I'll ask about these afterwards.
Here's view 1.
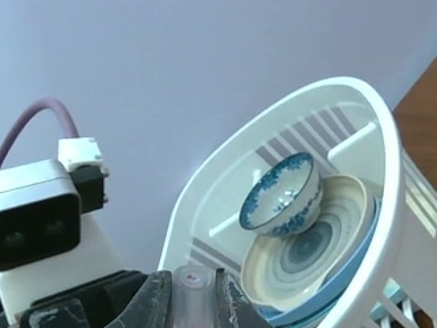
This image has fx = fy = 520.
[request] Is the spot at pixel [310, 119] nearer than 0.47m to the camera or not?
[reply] no
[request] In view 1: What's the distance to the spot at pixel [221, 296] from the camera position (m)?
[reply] 0.120m
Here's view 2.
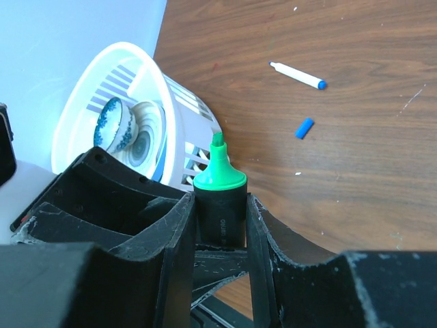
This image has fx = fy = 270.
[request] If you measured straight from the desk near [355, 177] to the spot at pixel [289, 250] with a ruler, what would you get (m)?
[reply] 0.301m
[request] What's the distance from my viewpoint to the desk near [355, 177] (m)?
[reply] 0.338m
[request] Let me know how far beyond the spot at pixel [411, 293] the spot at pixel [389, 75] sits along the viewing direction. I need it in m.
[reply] 0.300m
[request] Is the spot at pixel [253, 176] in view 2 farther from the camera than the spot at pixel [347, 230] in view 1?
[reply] no
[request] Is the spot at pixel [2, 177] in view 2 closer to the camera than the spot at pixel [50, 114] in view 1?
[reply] yes
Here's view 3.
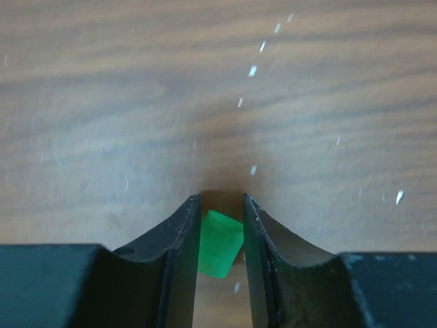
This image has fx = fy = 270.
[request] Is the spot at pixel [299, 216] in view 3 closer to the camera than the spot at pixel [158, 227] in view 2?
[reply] no
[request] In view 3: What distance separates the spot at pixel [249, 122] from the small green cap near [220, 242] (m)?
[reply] 0.068m
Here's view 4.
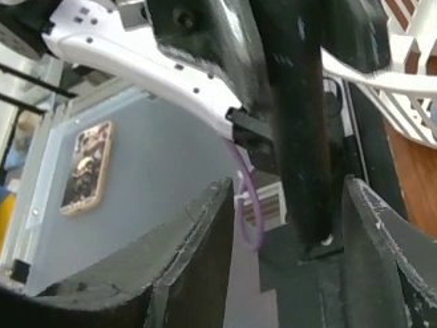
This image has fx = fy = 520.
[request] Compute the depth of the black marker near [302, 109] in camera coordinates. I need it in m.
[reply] 0.113m
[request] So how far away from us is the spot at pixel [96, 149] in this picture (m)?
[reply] 0.837m
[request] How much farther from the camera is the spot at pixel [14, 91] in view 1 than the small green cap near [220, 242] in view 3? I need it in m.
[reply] 0.515m
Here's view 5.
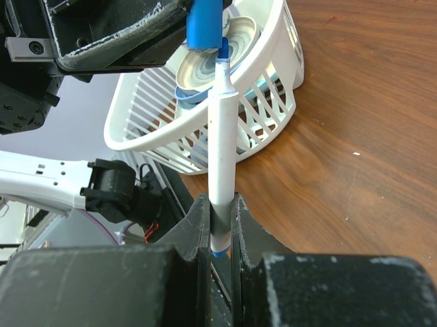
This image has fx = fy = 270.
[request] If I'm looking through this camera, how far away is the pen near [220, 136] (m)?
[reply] 0.112m
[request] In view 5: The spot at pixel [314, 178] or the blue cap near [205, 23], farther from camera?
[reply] the spot at pixel [314, 178]
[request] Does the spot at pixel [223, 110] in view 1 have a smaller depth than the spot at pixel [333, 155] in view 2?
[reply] no
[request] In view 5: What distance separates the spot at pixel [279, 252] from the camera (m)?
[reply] 0.073m
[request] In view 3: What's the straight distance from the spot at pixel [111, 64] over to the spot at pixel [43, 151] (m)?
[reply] 0.064m
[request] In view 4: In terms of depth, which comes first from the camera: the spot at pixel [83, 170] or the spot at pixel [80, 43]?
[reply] the spot at pixel [80, 43]
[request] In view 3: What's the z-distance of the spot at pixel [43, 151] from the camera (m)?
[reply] 0.154m
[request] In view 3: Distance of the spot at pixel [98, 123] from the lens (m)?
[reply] 0.152m
